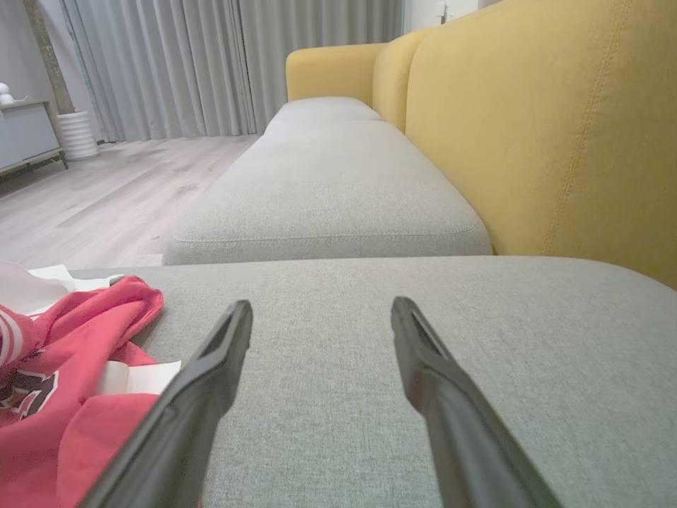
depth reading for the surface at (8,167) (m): 2.0
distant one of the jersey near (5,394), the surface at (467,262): surface at (467,262)
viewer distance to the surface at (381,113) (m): 1.9
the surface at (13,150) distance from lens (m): 2.1
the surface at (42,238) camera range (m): 1.4
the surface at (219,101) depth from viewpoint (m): 3.4
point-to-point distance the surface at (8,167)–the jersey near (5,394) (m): 2.7
